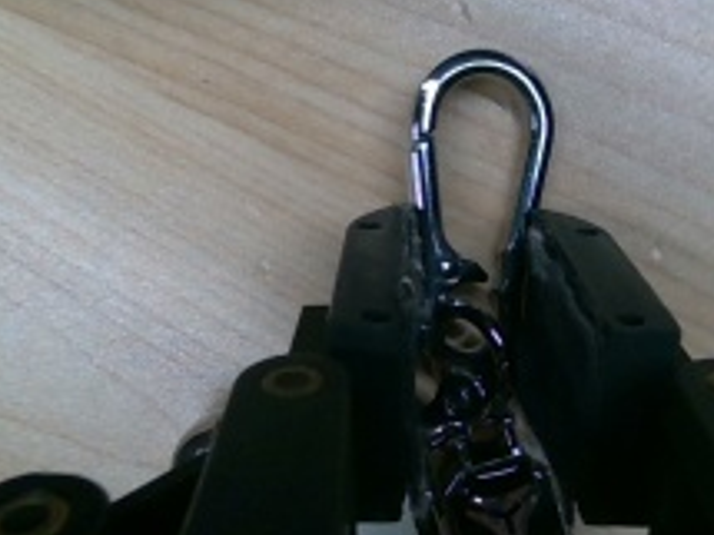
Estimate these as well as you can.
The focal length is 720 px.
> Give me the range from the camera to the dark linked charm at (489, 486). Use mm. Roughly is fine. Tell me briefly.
The depth is 87 mm.
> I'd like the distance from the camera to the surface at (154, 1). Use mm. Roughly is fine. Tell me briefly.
Roughly 110 mm.
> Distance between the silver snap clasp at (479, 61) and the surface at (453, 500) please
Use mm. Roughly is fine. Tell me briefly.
~62 mm
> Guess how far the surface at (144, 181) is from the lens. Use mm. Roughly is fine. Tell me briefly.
113 mm.
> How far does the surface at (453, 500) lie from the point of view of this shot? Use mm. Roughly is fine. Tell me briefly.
About 87 mm.
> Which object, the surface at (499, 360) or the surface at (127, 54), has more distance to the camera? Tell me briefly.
My answer is the surface at (127, 54).
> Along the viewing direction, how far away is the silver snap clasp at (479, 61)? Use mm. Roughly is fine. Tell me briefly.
Roughly 105 mm from the viewpoint.
